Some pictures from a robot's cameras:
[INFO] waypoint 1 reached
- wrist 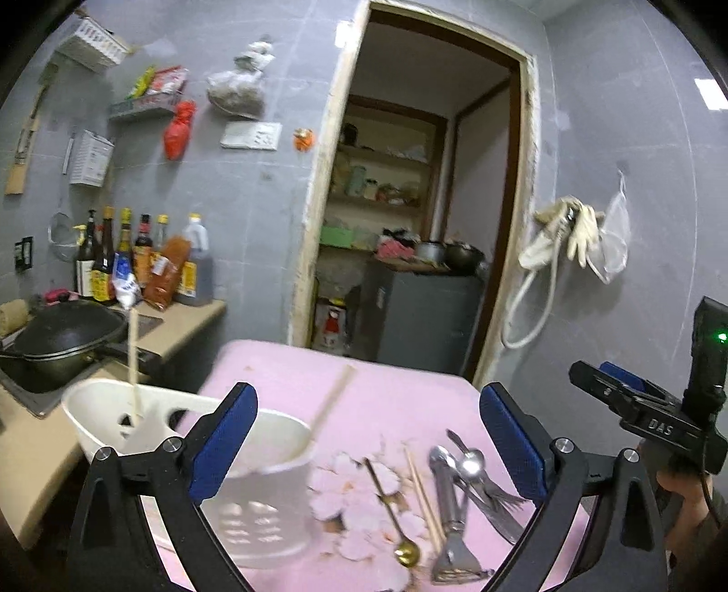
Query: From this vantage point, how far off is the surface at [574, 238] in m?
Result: 0.623 m.
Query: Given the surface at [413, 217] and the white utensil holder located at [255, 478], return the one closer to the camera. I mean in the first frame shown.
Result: The white utensil holder located at [255, 478].
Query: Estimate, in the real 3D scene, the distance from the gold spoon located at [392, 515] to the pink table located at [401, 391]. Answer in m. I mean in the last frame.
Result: 0.248 m.
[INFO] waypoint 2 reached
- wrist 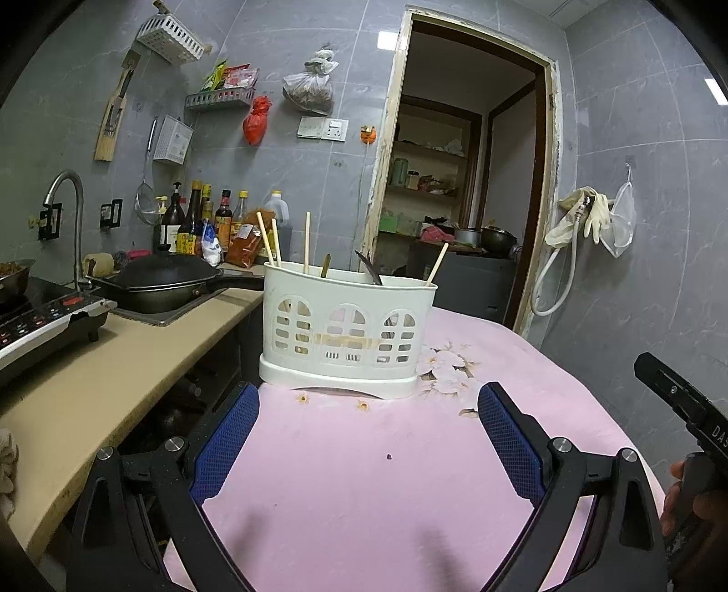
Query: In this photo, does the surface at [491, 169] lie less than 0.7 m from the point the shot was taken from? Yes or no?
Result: No.
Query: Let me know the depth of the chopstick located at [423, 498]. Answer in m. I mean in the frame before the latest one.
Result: 0.244 m.
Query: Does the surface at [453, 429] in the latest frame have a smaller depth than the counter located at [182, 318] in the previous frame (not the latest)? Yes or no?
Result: Yes.
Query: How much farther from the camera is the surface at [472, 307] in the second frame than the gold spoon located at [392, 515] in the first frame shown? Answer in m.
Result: 1.201 m.
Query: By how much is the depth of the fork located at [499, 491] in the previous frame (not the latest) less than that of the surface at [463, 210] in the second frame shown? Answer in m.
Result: 1.815 m.
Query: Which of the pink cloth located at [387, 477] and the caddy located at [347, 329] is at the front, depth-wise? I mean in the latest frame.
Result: The pink cloth.
